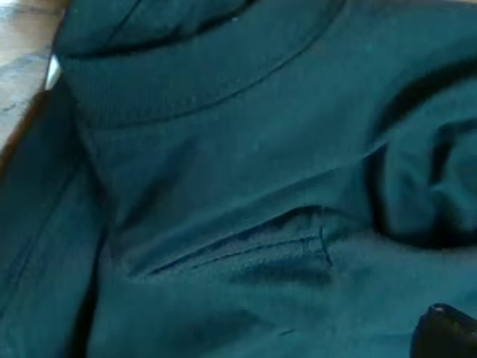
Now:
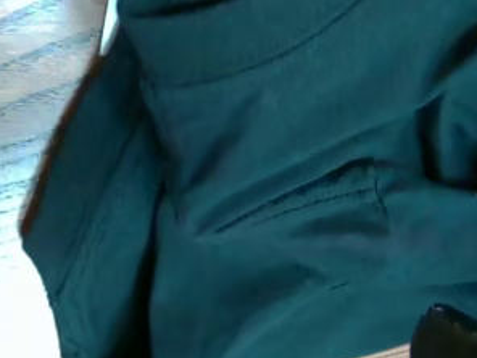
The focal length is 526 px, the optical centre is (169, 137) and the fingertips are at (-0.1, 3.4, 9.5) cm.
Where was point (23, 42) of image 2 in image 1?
[23, 88]
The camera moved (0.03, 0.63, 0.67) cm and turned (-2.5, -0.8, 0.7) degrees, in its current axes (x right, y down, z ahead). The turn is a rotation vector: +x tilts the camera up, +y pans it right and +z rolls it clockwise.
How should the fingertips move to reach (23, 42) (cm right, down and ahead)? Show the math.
Match in image 1: (23, 88)
Lens distortion: small
With the camera's turn undone = (23, 88) rotated by (2.5, 0.8, -0.7) degrees = (29, 67)
Parallax in y = 67 - 42 = 25 px
Pixels from centre = 67 - 137 = -70 px
Depth = (focal length * move down - pixels from centre * move ahead) / parallax = (526 * 0.63 - (-70) * 0.67) / 25 = (331.38 - (-46.9)) / 25 = 378.28 / 25 = 15.1 cm
Right of the camera = (x - centre x) * depth / focal length = (23 - 169) * 15.1 / 526 = -4.2 cm
Down from the camera = (y - centre y) * depth / focal length = (42 - 137) * 15.1 / 526 = -2.7 cm
Offset = (right, down, depth) - fingertips = (-4.2, -2.7, 15.1) - (-0.1, 3.4, 9.5) = (-4.1, -6.1, 5.6) cm
Between the fingers? no
